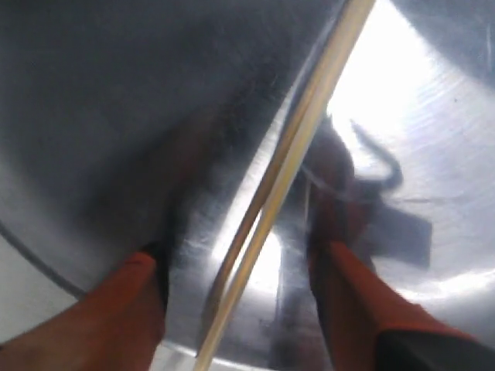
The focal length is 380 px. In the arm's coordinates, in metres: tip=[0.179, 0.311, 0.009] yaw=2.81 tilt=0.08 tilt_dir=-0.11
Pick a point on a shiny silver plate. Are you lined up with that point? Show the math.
Shiny silver plate: at (116, 100)
Where the gripper would land: (245, 264)
Offset right in the image ≈ -0.038 m
Offset up in the image ≈ 0.051 m
Image right, in the arm's axes = (cos(yaw), sin(yaw)) = (cos(2.81), sin(2.81)) = (-0.946, 0.326)
Image up, in the arm's axes = (-sin(yaw), cos(yaw)) = (-0.326, -0.946)
Move = offset right × image right + offset up × image up = -0.038 × (-0.946, 0.326) + 0.051 × (-0.326, -0.946) = (0.019, -0.061) m
New position = tip + move = (0.179, 0.311) + (0.019, -0.061) = (0.198, 0.250) m
Length of the move = √(0.019² + (-0.061)²) = 0.064 m
Lined up (within 0.02 m)? 0.064 ≥ 0.02, so no
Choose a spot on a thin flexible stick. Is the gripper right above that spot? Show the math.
Thin flexible stick: at (305, 116)
Where the gripper would land: (245, 264)
Offset right in the image ≈ 0.016 m
Offset up in the image ≈ 0.049 m
Image right, in the arm's axes = (cos(yaw), sin(yaw)) = (cos(2.81), sin(2.81)) = (-0.946, 0.326)
Image up, in the arm's axes = (-sin(yaw), cos(yaw)) = (-0.326, -0.946)
Move = offset right × image right + offset up × image up = 0.016 × (-0.946, 0.326) + 0.049 × (-0.326, -0.946) = (-0.031, -0.041) m
New position = tip + move = (0.179, 0.311) + (-0.031, -0.041) = (0.148, 0.270) m
Length of the move = √((-0.031)² + (-0.041)²) = 0.051 m
Lined up (within 0.02 m)? 0.051 ≥ 0.02, so no
